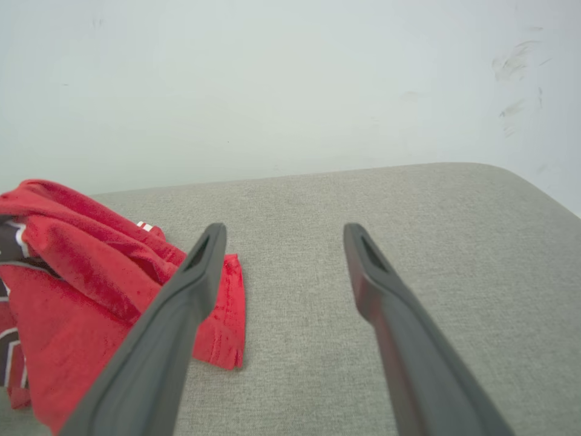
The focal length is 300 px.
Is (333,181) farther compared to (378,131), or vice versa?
(378,131)

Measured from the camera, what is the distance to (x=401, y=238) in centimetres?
31.2

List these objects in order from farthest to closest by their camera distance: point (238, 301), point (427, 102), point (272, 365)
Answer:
point (427, 102) → point (238, 301) → point (272, 365)

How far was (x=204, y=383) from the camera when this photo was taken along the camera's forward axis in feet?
0.67

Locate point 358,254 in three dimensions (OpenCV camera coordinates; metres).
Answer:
(0.020, 0.011, 0.090)

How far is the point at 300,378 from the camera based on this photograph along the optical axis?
0.671 ft

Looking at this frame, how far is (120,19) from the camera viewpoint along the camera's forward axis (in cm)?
47.6

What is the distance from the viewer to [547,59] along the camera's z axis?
52.9 centimetres

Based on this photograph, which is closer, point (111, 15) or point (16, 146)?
point (111, 15)

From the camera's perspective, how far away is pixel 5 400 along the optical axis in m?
0.20

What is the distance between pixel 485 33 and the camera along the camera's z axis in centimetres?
50.5

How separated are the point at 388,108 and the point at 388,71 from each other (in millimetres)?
65

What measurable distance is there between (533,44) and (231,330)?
68.4 centimetres

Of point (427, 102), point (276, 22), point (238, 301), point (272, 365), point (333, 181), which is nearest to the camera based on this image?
point (272, 365)

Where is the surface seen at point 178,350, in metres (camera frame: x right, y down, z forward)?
(-0.026, 0.031, 0.068)

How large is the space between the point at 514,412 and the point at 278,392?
149mm

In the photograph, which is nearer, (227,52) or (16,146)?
(227,52)

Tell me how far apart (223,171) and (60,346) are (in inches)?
19.60

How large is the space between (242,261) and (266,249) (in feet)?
0.09

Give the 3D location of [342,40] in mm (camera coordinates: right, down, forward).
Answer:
(90, -305, 505)

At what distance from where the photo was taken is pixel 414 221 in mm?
333

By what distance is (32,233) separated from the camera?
0.16 m

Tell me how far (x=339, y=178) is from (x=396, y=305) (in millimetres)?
380
